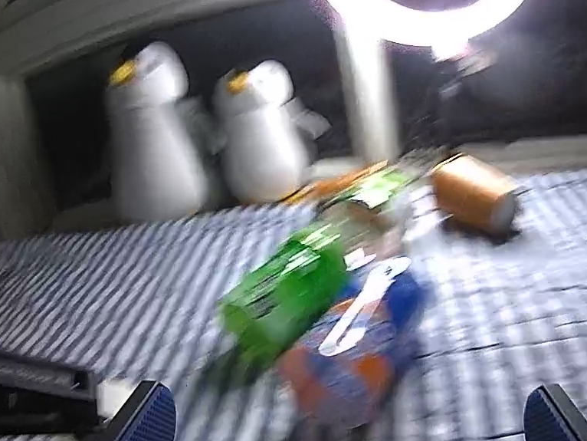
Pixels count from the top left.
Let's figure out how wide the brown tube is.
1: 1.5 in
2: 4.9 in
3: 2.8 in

3: 2.8 in

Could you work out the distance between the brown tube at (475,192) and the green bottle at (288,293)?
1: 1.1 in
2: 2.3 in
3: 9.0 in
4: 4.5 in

3: 9.0 in

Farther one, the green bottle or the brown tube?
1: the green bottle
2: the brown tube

2: the brown tube

